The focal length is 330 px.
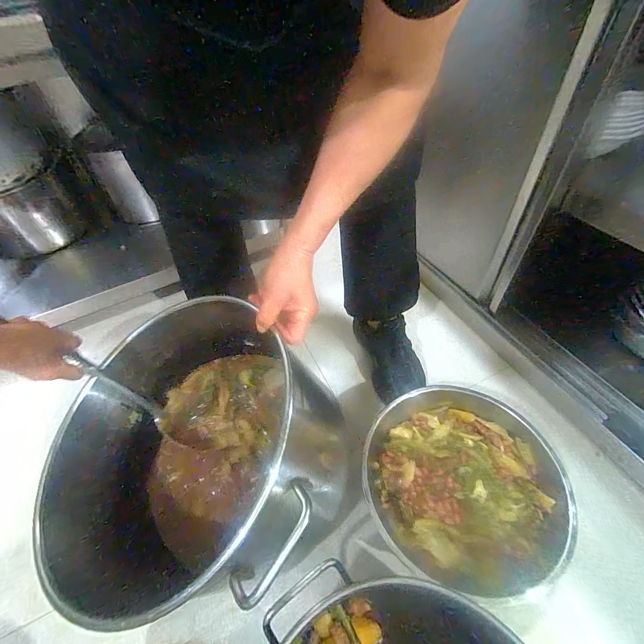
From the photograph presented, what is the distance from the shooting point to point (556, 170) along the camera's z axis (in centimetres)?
50.3

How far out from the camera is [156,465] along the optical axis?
1.801 feet

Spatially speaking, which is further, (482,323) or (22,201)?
(22,201)

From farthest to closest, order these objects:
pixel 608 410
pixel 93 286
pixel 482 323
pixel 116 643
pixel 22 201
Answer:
pixel 93 286, pixel 22 201, pixel 482 323, pixel 608 410, pixel 116 643

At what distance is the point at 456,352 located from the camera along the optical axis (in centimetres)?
75.7

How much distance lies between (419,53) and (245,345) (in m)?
0.48

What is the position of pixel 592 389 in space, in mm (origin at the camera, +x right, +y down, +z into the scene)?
(495, 123, 598)

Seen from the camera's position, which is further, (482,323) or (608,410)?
(482,323)

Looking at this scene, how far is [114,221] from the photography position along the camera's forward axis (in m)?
1.01

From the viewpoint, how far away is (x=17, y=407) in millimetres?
977

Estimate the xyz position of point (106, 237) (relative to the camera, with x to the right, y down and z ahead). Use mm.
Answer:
(-666, -262, 1007)

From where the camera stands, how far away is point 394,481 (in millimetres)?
535

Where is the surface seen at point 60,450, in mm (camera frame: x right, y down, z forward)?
(-349, 171, 435)

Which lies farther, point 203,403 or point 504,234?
point 504,234

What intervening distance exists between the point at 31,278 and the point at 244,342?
0.77m

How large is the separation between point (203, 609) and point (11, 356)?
44.4cm

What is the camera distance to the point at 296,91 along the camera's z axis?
0.31 metres

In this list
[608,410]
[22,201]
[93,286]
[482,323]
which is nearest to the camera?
[608,410]

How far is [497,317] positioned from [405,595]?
1.758 feet

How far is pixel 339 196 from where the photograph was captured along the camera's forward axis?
0.36 m

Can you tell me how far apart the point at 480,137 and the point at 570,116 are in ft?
0.61

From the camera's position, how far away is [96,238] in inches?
39.17

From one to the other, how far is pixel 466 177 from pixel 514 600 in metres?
0.74
